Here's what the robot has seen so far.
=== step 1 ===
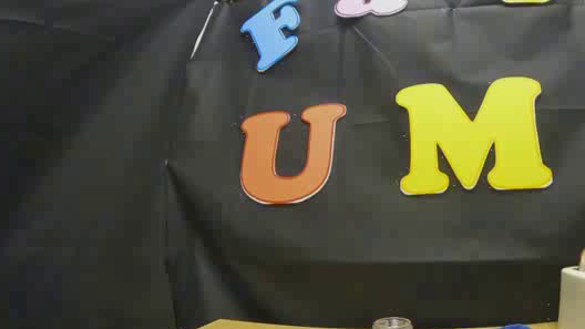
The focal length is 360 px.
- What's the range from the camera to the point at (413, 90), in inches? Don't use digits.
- twenty-nine inches
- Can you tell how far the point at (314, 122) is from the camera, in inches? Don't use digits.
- thirty-four inches
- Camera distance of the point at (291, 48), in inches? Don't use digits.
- forty inches
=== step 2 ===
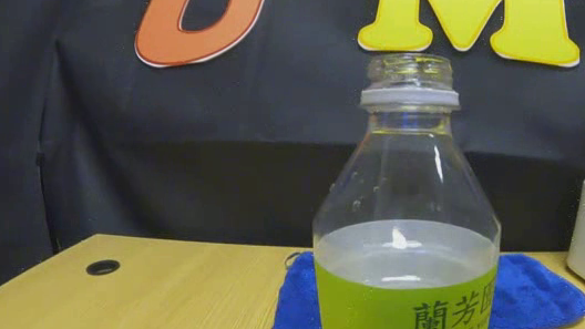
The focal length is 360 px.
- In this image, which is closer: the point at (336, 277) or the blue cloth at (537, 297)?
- the point at (336, 277)
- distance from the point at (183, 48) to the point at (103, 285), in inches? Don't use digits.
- sixteen inches
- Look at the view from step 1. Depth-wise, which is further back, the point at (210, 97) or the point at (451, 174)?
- the point at (210, 97)
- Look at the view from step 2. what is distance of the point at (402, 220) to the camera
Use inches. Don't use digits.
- three inches
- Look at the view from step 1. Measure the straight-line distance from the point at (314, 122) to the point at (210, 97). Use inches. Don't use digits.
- fifteen inches
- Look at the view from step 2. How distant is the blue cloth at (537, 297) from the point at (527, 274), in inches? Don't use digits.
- two inches
